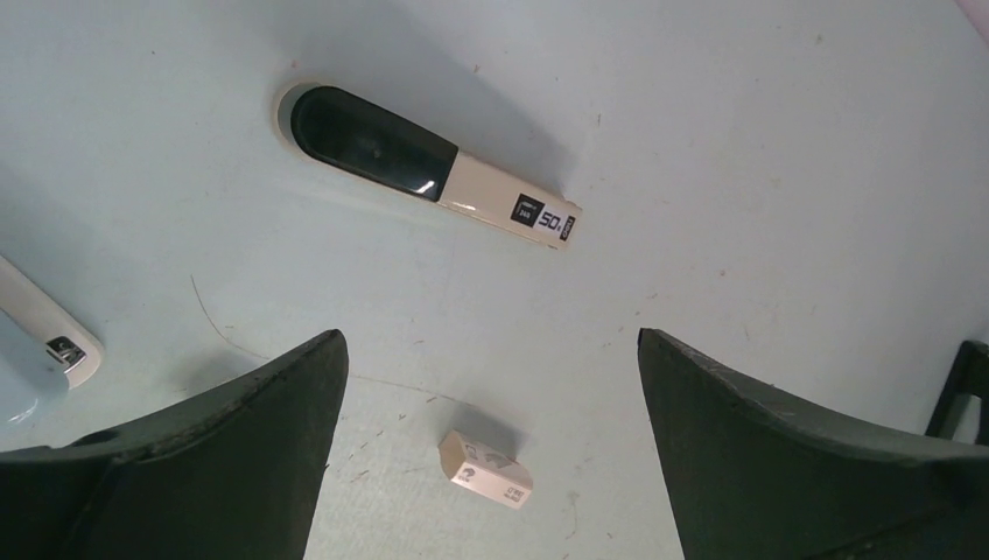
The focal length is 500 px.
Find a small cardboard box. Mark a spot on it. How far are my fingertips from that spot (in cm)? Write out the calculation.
Where the fingertips would meet: pixel (491, 341), depth: about 14.9 cm
Small cardboard box: pixel (478, 467), depth: about 28.0 cm
Forward = object depth - fingertip depth = 28.0 - 14.9 = 13.1 cm
Right of the fingertips: about -0.9 cm
Down from the fingertips: about 8.6 cm
Distance = sqrt(forward^2 + right^2 + down^2) = sqrt(13.1^2 + (-0.9)^2 + 8.6^2) = 15.7 cm
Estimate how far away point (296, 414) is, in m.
0.113
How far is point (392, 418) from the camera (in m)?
0.288
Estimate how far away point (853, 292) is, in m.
0.400
